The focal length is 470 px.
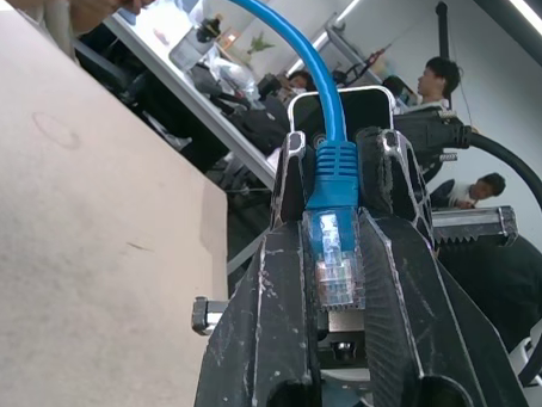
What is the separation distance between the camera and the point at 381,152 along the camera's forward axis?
0.357 feet

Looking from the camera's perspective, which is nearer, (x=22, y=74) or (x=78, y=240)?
(x=78, y=240)

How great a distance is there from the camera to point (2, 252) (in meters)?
0.307

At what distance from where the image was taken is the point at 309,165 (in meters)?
0.102

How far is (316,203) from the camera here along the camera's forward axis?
98 millimetres

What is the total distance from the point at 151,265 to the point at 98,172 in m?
0.122

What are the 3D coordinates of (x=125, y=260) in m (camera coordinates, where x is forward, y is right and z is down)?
(0.408, -0.123, 0.049)

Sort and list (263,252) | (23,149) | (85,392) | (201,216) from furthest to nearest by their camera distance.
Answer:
1. (201,216)
2. (23,149)
3. (85,392)
4. (263,252)

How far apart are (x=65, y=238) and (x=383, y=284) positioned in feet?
1.136

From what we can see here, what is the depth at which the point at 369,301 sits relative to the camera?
0.252 ft

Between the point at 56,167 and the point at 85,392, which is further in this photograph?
the point at 56,167

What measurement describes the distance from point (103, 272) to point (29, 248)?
0.062 meters

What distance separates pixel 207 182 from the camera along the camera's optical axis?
734mm

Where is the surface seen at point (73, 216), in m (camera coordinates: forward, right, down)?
(0.398, -0.164, 0.011)

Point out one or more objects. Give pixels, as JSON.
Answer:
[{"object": "clear plug", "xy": [337, 269]}]

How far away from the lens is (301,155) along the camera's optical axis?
10.0 cm

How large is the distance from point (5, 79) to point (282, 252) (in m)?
0.500

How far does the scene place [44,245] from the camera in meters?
0.345
